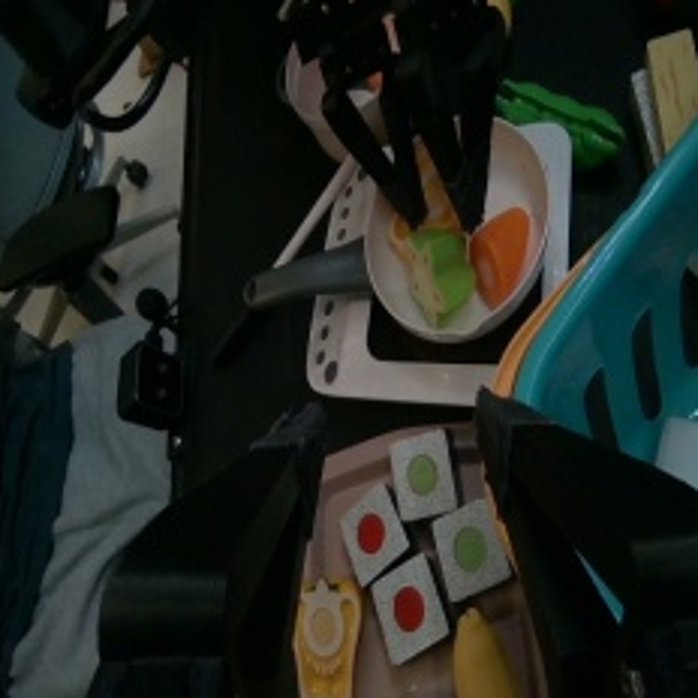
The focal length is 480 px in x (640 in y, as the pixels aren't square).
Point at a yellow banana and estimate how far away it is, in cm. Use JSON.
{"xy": [485, 678], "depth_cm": 24.2}
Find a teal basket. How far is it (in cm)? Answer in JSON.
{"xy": [642, 338], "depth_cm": 23.1}
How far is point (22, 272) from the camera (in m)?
0.79
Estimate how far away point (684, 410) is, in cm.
26.6
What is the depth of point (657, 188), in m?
0.18
